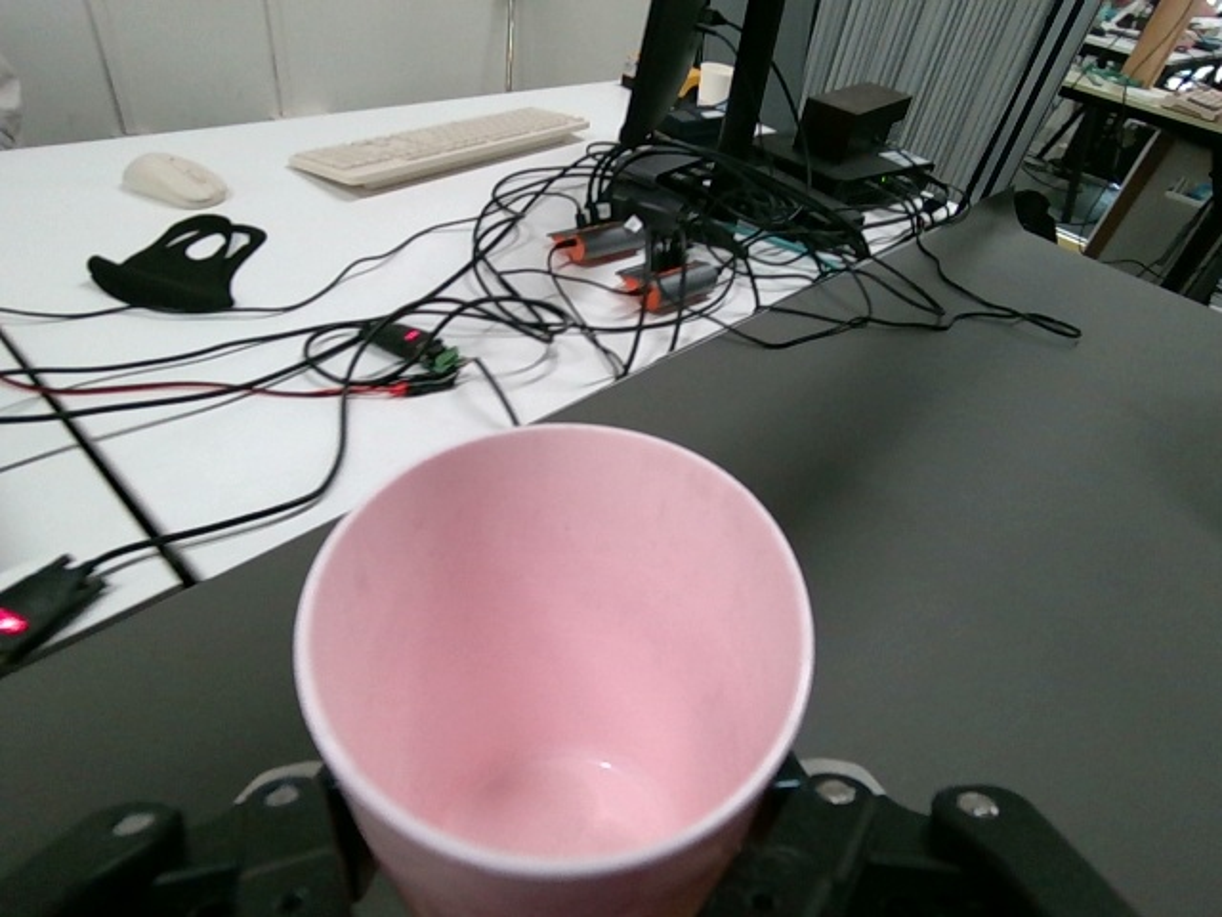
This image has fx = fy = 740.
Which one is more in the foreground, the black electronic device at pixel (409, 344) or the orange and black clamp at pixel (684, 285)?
black electronic device
